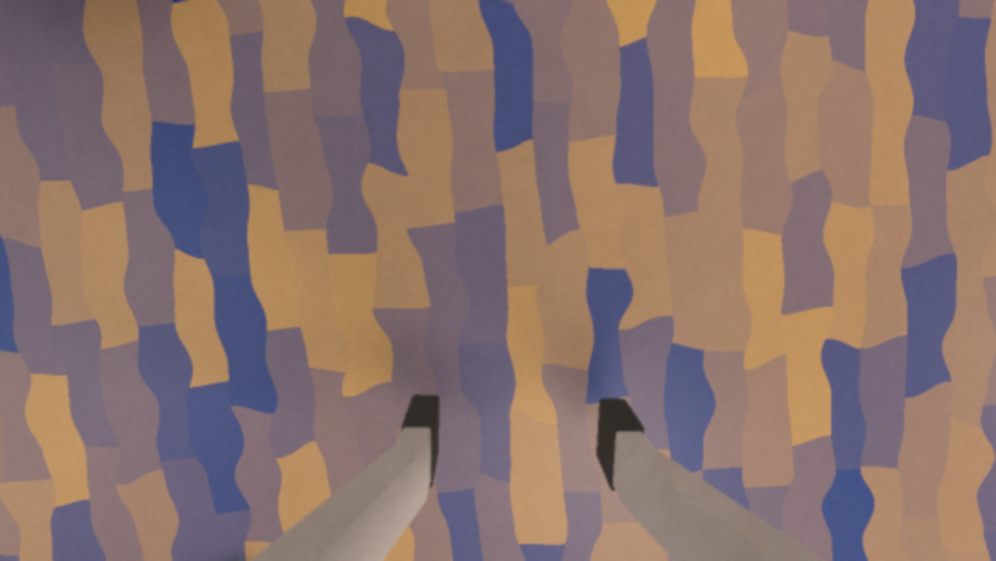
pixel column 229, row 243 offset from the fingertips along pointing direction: 2.1 cm
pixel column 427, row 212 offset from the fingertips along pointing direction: 2.0 cm
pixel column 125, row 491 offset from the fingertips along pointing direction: 1.8 cm
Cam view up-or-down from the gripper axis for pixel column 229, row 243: up
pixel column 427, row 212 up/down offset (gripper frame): 5.5 cm up
